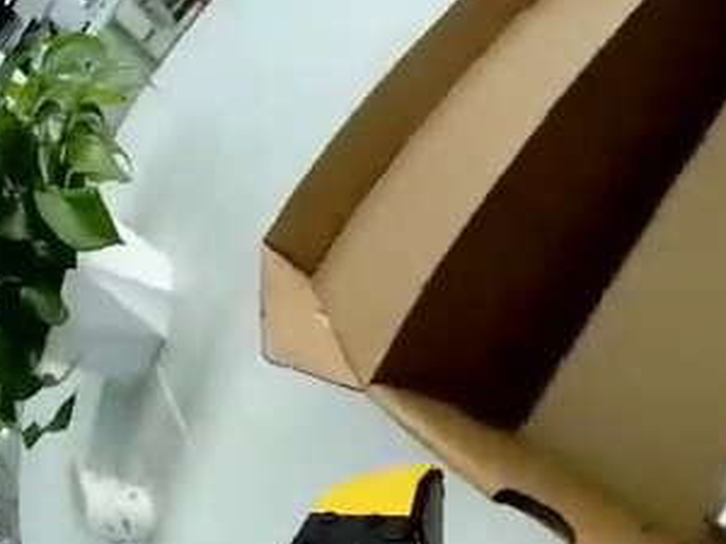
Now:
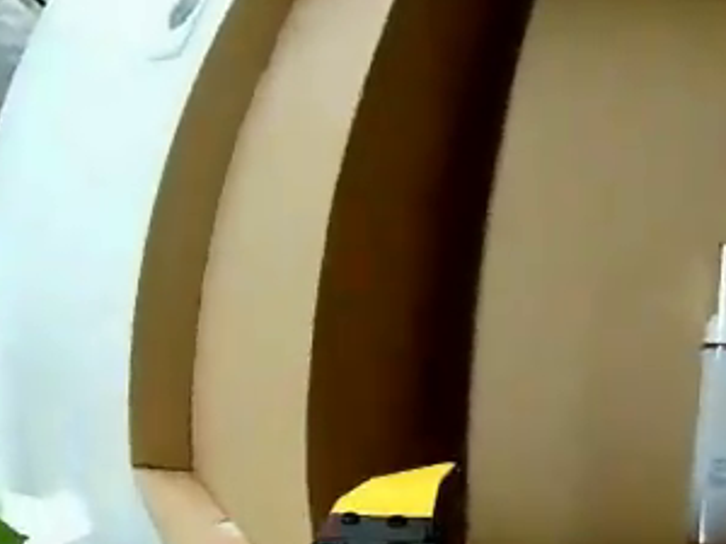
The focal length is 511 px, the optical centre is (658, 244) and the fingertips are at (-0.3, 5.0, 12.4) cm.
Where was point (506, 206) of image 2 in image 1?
[685, 190]
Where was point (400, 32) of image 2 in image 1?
[645, 21]
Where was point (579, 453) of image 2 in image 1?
[649, 417]
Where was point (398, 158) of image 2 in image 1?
[613, 106]
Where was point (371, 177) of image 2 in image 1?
[578, 121]
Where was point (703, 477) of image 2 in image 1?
out of view
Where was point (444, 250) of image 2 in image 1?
[618, 202]
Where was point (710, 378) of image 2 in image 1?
out of view
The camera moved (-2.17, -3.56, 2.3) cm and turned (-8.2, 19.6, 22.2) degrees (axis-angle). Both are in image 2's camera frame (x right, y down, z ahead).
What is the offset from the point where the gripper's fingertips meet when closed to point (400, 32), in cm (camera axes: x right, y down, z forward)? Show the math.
Match in image 1: (645, 21)
Lens distortion: too large to triangulate
Depth ≈ 15.1 cm
Right of the camera ≈ -9.0 cm
Down from the camera ≈ -7.4 cm
Offset = (right, down, depth) − fingertips = (-9.0, -7.4, 15.1) − (-0.3, 5.0, 12.4) = (-8.7, -12.4, 2.7) cm
If I closed now, would that point be between the fingertips? no
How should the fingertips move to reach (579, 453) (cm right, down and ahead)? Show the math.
Match in image 1: (649, 417)
Lens distortion: too large to triangulate
Depth ≈ 20.1 cm
Right of the camera ≈ -3.3 cm
Down from the camera ≈ 8.8 cm
Offset = (right, down, depth) − fingertips = (-3.3, 8.8, 20.1) − (-0.3, 5.0, 12.4) = (-3.0, 3.8, 7.7) cm
If I closed now, would that point be between the fingertips? no
